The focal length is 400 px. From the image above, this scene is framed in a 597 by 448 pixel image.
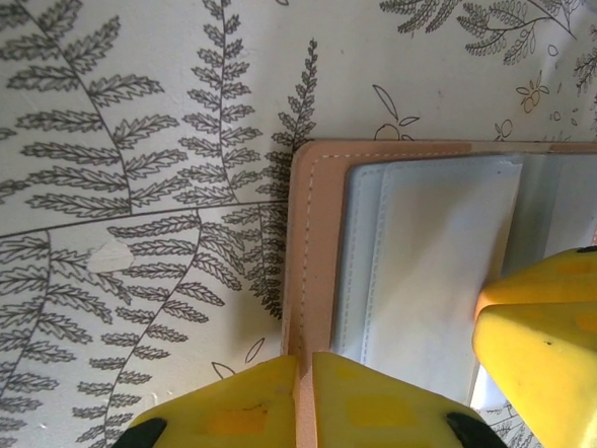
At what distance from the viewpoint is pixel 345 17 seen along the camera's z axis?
83 millimetres

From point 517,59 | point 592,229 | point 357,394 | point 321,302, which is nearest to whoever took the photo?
point 357,394

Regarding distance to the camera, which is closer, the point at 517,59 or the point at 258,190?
the point at 258,190

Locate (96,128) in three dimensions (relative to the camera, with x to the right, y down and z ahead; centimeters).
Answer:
(-3.3, -1.6, 6.4)

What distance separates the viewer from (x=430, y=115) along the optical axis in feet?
0.344

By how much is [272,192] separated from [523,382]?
0.261 feet

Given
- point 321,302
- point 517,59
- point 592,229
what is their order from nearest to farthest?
point 321,302 → point 517,59 → point 592,229

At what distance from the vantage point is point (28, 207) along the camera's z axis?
6.2 cm

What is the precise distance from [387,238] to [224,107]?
48 millimetres

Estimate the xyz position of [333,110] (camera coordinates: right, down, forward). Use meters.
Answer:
(0.008, -0.025, 0.088)

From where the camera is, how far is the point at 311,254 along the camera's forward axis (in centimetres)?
8.7

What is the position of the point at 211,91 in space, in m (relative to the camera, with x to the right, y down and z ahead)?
(-0.016, -0.024, 0.072)

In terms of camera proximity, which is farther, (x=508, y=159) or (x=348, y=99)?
(x=508, y=159)

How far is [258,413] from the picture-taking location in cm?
6.9

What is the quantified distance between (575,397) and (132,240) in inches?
3.86

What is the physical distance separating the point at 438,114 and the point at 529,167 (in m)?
0.044

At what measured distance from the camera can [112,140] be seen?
66 millimetres

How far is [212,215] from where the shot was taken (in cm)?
7.9

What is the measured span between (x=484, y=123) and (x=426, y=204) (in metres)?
0.040

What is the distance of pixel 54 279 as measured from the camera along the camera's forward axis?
0.217 feet

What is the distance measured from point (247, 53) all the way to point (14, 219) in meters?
0.049

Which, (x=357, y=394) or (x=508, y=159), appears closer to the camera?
(x=357, y=394)

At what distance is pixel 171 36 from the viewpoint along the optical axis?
0.066 meters
